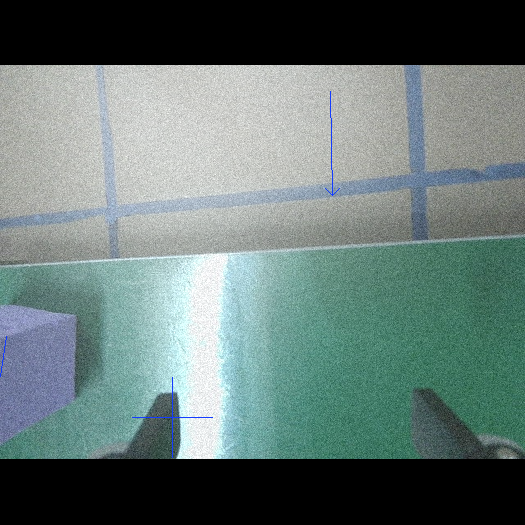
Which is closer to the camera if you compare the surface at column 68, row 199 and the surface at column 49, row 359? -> The surface at column 49, row 359
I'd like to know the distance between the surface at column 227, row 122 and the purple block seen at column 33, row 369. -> 21.8 cm
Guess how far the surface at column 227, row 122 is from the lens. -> 29.5 cm
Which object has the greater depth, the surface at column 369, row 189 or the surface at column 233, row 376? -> The surface at column 369, row 189
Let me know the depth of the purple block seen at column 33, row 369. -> 23.4 cm
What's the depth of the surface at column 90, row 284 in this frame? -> 25.5 cm
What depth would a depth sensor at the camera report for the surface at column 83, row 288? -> 25.7 cm
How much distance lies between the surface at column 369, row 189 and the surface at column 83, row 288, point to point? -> 21.0 cm
